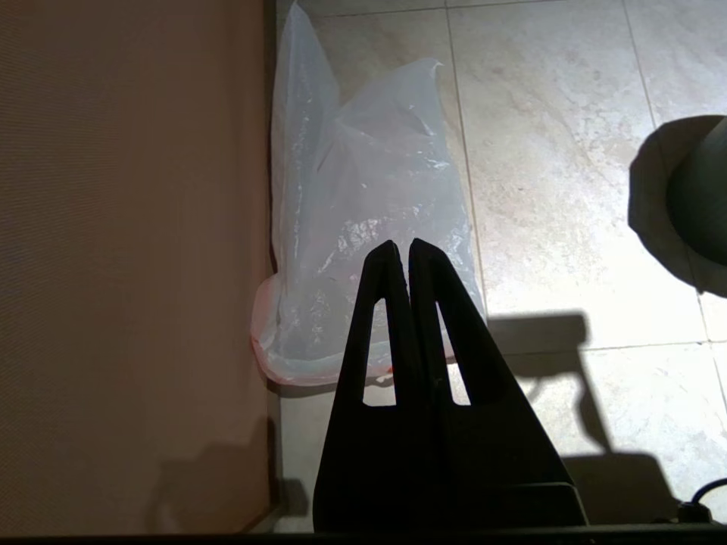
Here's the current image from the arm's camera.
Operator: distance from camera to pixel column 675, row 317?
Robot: 27.5 inches
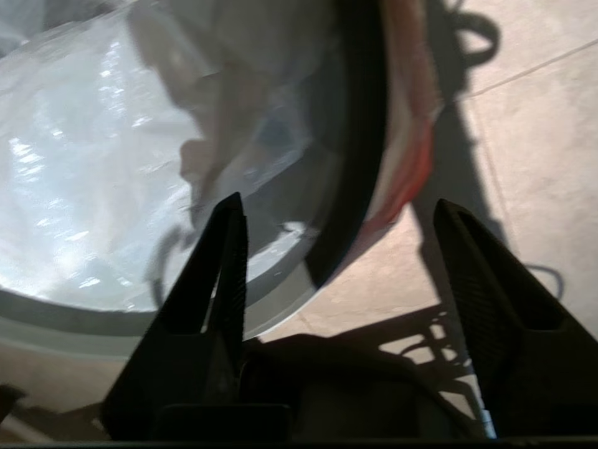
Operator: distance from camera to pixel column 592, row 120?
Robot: 15.5 inches
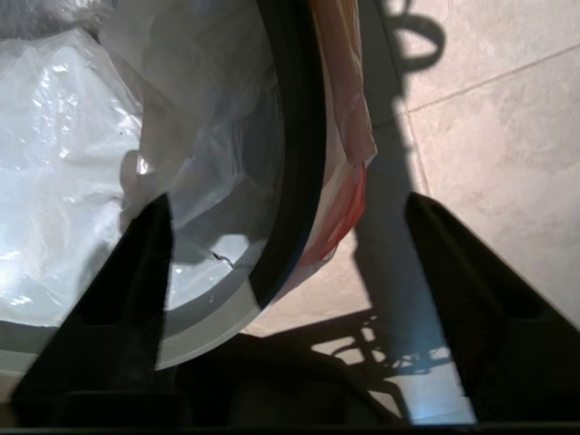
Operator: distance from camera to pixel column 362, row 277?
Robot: 21.3 inches
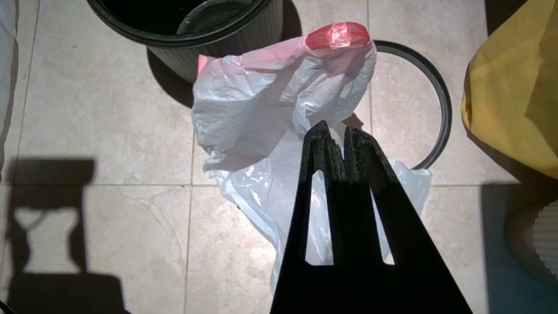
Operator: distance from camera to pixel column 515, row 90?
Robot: 22.1 inches
